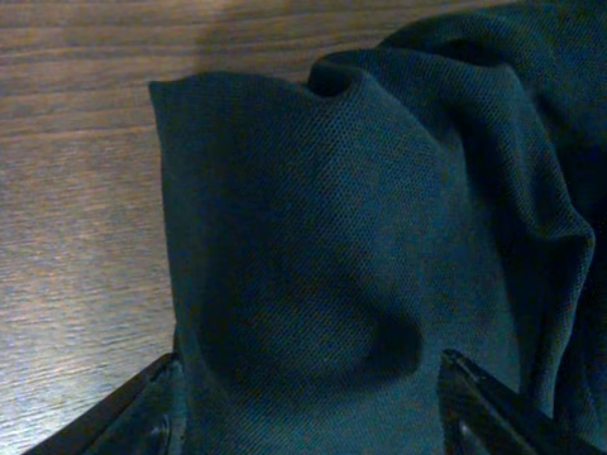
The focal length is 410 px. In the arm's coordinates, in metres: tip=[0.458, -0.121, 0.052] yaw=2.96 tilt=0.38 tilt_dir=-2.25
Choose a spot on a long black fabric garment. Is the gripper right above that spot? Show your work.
Long black fabric garment: pixel (441, 200)
Spot straight below the gripper: (305, 358)
Gap right in the picture ≈ 0.048 m
Gap up in the picture ≈ 0.038 m
Picture right, in the arm's axes = (cos(yaw), sin(yaw)) = (cos(2.96), sin(2.96)) = (-0.984, 0.181)
Picture up, in the arm's axes = (-sin(yaw), cos(yaw)) = (-0.181, -0.984)
Move = gap right · picture right + gap up · picture up = 0.048 · (-0.984, 0.181) + 0.038 · (-0.181, -0.984) = (-0.054, -0.029) m
Target = tip + move = (0.458, -0.121) + (-0.054, -0.029) = (0.404, -0.150) m
Distance to move = √((-0.054)² + (-0.029)²) = 0.061 m
Lined up (within 0.02 m)? 0.061 ≥ 0.02, so no
